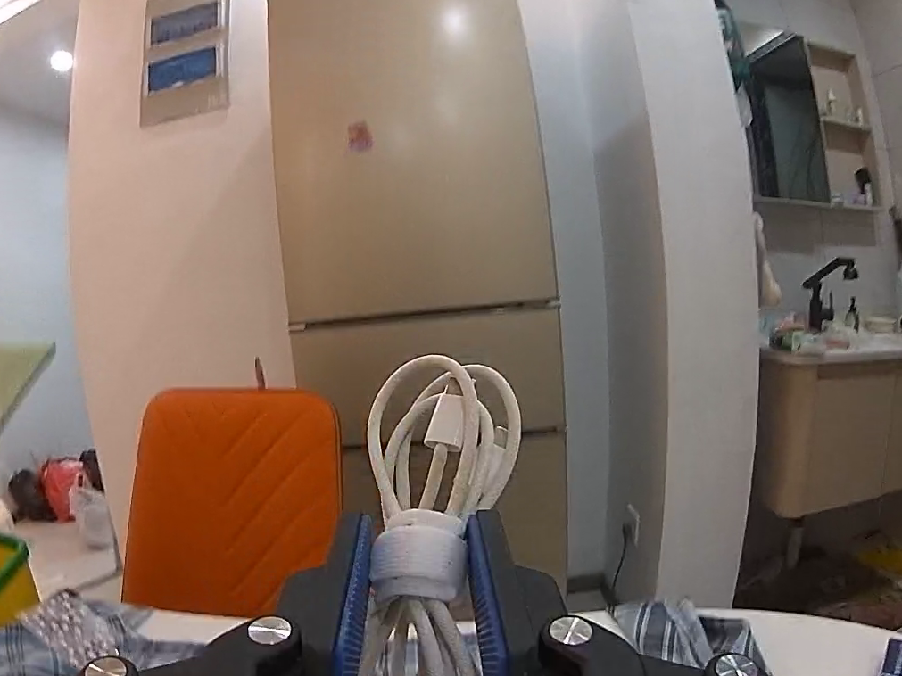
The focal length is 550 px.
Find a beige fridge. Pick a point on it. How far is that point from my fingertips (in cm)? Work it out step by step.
Where the fingertips would meet: pixel (423, 535), depth ≈ 12.9 cm
Beige fridge: pixel (410, 183), depth ≈ 97.4 cm
Ahead = object depth - fingertip depth = 97.4 - 12.9 = 84.5 cm
Right of the fingertips ≈ -1.6 cm
Down from the fingertips ≈ -41.0 cm
Straight-line distance = √(ahead² + right² + down²) = √(84.5² + (-1.6)² + (-41.0)²) = 93.9 cm
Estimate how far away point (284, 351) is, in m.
1.565
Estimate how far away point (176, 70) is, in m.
1.419
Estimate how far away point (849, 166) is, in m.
1.319
